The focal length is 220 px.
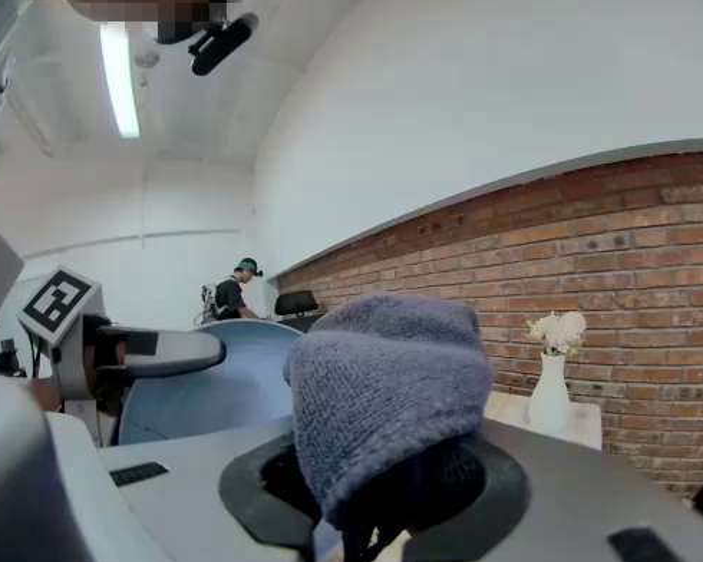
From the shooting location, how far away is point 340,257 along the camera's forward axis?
5.335ft

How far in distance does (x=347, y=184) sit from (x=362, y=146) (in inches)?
8.73

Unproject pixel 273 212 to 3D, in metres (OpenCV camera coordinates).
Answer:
(-0.879, -0.763, 2.345)

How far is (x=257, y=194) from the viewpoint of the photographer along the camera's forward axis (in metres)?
2.96

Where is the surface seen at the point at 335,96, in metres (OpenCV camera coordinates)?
(-0.133, -1.219, 1.208)

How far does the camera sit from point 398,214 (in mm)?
926

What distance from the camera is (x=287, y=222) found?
2001 mm

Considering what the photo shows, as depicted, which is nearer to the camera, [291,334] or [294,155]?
[291,334]

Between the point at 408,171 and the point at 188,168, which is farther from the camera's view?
the point at 188,168

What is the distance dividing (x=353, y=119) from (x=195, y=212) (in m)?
2.83

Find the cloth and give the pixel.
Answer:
(385, 394)

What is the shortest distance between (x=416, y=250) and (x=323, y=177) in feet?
2.71

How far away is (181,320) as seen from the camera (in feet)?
8.62

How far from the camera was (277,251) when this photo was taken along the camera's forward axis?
2.32 meters

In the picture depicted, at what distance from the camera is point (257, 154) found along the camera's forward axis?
2.98 metres

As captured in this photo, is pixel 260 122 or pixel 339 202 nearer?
pixel 339 202

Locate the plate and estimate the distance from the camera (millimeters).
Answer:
(207, 379), 176 millimeters

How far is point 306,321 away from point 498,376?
4.756 feet

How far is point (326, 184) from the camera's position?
1373mm
